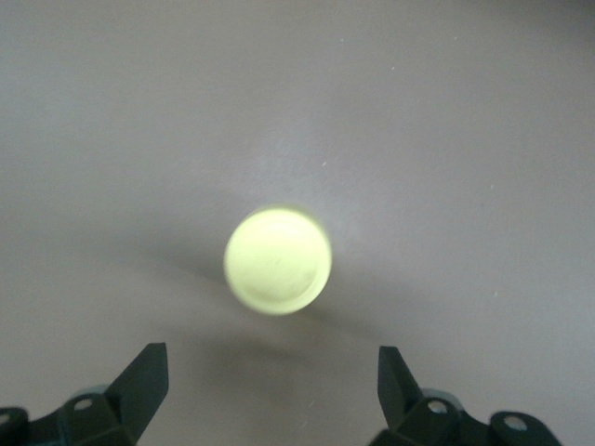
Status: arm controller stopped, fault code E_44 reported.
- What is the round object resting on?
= It is resting on a plain grey surface.
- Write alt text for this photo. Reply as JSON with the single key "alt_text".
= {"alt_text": "A pale yellow round object on a grey surface, with two black gripper fingers at the bottom of the view."}
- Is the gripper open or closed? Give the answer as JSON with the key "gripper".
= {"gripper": "open"}
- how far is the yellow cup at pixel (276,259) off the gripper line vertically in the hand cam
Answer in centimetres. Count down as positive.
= -3.8
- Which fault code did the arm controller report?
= E_44
